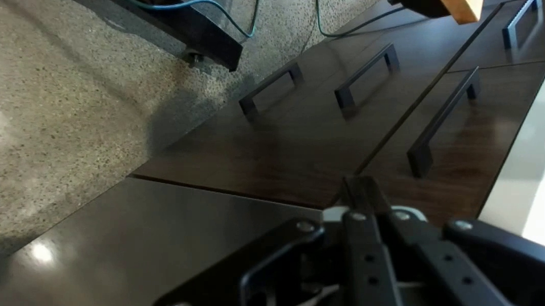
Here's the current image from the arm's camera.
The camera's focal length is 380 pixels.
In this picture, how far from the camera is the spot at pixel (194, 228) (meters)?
Roughly 0.512 meters
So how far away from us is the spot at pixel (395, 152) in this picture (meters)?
Roughly 0.464 meters
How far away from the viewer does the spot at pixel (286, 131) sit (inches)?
Roughly 26.9 inches
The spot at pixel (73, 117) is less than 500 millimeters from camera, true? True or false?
False
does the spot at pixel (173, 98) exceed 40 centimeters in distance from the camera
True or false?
True
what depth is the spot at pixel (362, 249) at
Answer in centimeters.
Roughly 10.1 centimeters
